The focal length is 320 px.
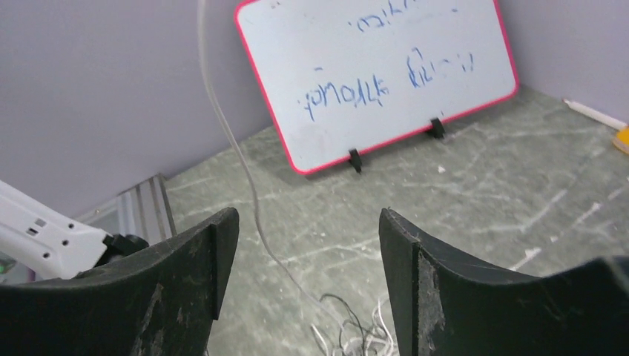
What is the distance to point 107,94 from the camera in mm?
542

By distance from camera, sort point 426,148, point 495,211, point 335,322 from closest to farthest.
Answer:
point 335,322
point 495,211
point 426,148

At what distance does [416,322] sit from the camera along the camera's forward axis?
91mm

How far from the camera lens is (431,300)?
7.9 cm

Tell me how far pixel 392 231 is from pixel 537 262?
0.383m

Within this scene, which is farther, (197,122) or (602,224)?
(197,122)

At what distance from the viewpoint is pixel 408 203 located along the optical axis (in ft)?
1.636

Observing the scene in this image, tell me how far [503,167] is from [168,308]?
540 millimetres

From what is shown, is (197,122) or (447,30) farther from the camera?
(197,122)

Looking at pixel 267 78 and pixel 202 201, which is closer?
pixel 267 78

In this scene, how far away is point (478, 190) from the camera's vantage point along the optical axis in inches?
19.18

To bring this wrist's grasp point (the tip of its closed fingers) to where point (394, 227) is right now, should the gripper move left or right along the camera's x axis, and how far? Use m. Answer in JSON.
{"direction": "right", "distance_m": 0.033}

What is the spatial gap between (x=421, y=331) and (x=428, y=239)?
1.09 inches

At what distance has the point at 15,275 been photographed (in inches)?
20.64

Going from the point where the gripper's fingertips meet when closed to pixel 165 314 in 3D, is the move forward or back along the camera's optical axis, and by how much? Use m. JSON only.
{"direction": "back", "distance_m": 0.070}

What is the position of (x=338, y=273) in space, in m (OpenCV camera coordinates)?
(0.025, 0.135, 0.448)

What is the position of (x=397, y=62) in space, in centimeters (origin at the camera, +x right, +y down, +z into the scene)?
(12.9, -19.1, 53.8)

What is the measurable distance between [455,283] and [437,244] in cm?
3.4

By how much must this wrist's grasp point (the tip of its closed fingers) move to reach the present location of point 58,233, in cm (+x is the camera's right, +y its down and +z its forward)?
(-26.1, 3.9, 17.5)

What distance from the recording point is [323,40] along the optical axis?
528mm

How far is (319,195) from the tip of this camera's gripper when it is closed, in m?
0.399

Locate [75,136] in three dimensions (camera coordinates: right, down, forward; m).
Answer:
(-0.428, -0.069, 0.556)

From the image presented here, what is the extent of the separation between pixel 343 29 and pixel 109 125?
0.444 m

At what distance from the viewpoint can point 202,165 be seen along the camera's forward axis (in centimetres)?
67.0

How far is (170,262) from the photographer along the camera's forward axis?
0.084 meters

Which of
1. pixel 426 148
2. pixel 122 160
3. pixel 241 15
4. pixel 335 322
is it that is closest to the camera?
pixel 335 322

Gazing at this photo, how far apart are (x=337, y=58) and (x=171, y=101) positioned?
31.8cm
